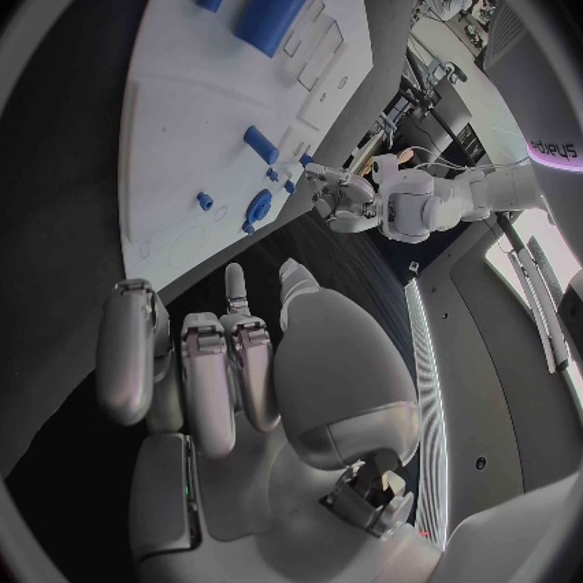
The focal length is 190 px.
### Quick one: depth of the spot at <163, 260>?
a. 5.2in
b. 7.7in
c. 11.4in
b

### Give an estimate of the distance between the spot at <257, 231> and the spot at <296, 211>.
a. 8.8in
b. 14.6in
a

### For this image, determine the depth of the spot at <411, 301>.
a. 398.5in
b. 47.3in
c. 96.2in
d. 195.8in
c

